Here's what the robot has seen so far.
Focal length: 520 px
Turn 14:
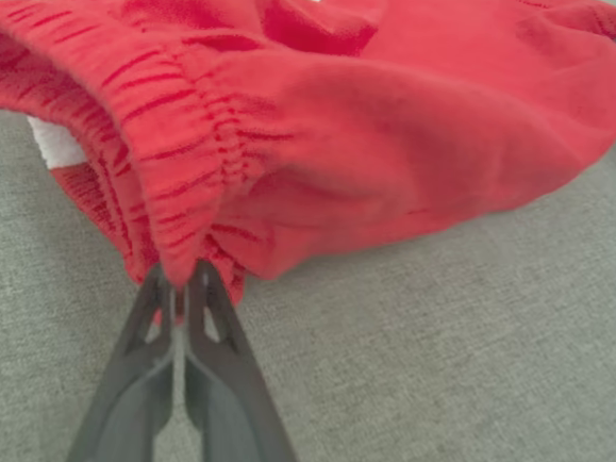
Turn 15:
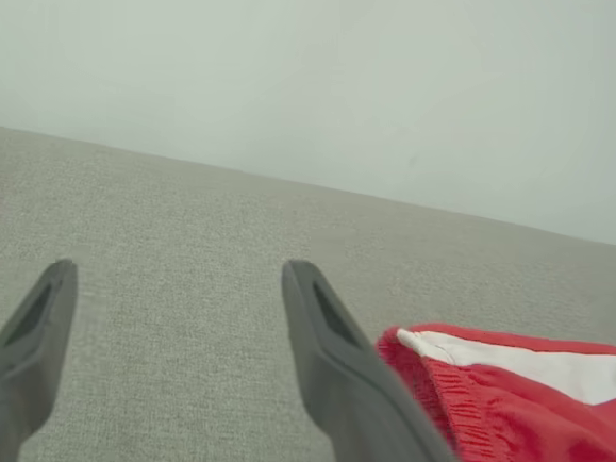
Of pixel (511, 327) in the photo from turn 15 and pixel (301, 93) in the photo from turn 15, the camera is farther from pixel (301, 93) in the photo from turn 15.
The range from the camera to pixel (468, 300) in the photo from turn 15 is 394 mm.
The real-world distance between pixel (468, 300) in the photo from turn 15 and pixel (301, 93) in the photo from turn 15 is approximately 346 mm.
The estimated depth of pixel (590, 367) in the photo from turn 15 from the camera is 340 mm.
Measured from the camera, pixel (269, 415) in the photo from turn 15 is 249 mm away.
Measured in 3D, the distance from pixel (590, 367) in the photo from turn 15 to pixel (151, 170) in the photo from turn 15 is 326 mm.
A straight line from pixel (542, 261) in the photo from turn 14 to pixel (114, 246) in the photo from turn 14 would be 145 mm long.
